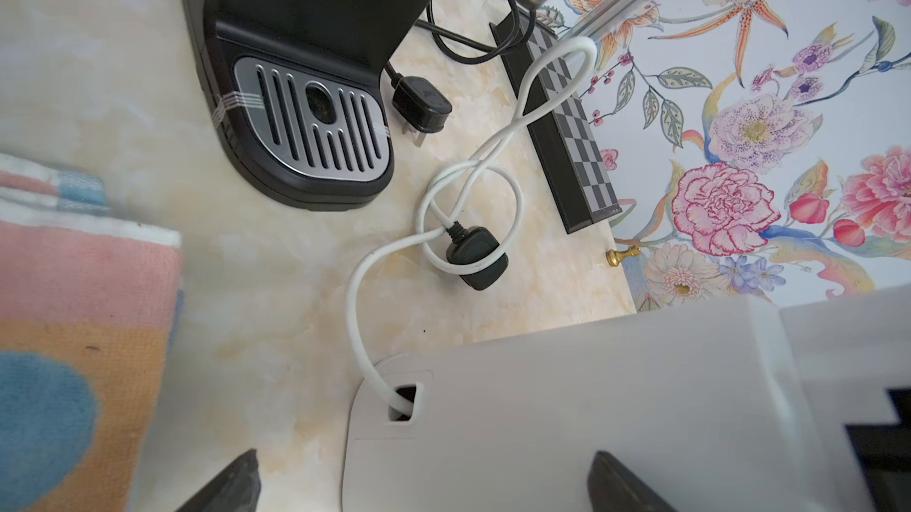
Q1. How far away does the towel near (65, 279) sit from the point where this was shot? Reply in plain English.
A1. Roughly 11.1 centimetres.

Q2. Which side would I find the towel on relative to my fingers, left or right? Reply in plain English.
A2. My answer: left.

